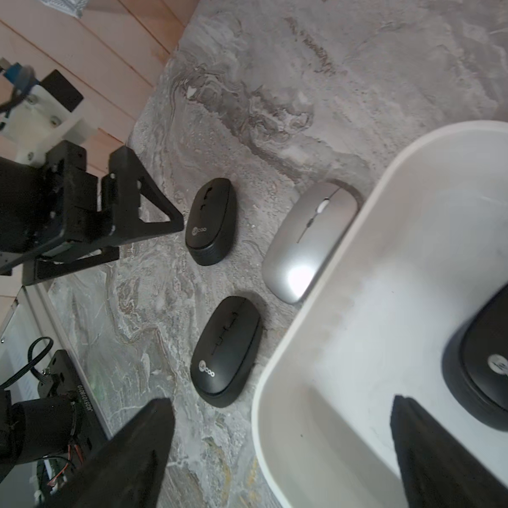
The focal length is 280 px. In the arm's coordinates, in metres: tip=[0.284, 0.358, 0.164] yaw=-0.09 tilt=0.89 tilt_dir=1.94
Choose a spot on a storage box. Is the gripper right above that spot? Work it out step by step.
Storage box: pixel (400, 228)
Going straight down, the gripper lands at: (377, 375)
Gap right in the image ~ 0.029 m
Gap up in the image ~ 0.106 m
Image right, in the arm's axes = (cos(yaw), sin(yaw)) = (cos(-0.09), sin(-0.09)) = (0.996, -0.090)
Image up, in the arm's axes = (-sin(yaw), cos(yaw)) = (0.090, 0.996)
Move = gap right * image right + gap up * image up = 0.029 * (0.996, -0.090) + 0.106 * (0.090, 0.996) = (0.038, 0.103) m
Target = tip + move = (0.284, 0.358) + (0.038, 0.103) = (0.322, 0.461) m
Length of the move = sqrt(0.038**2 + 0.103**2) = 0.110 m
Lined up (within 0.02 m)? 0.110 >= 0.02, so no
